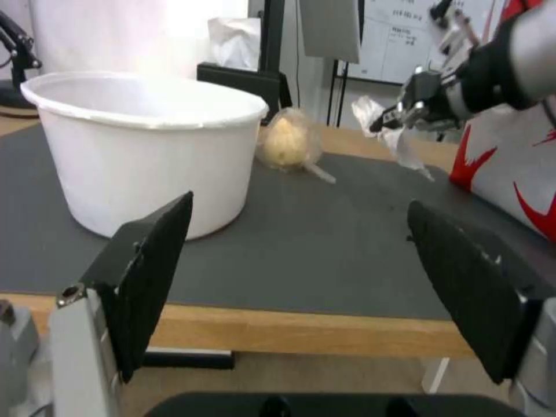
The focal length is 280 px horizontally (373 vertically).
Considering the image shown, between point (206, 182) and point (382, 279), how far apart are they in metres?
0.174

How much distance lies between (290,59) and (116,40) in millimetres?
2460

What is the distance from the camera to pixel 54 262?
0.728ft

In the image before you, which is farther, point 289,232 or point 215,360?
point 215,360

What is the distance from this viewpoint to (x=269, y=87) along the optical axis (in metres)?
0.690

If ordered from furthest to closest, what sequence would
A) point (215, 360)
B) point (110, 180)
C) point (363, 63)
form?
point (363, 63) > point (215, 360) > point (110, 180)

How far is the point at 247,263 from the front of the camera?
0.257 m

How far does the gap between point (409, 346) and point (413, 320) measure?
0.052 feet

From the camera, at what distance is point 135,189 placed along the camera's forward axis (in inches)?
8.72

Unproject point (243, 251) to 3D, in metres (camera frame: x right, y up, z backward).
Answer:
(-0.032, -0.030, -0.271)

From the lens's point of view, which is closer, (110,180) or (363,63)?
(110,180)

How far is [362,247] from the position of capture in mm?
304

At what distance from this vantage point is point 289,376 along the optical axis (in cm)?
118.8

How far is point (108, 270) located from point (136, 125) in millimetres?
137

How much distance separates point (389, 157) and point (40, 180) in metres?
0.613

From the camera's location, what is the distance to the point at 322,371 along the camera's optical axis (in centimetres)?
122.7

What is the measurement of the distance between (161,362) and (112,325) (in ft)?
4.057

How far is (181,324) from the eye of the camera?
0.656ft

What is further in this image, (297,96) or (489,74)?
(297,96)

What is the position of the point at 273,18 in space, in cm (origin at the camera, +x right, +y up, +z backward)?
(-1.3, 44.9, -87.7)

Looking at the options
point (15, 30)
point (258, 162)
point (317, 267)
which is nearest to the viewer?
point (317, 267)

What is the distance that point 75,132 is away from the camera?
20.3 centimetres

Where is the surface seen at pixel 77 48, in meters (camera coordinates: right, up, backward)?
(-0.539, 0.329, -0.755)
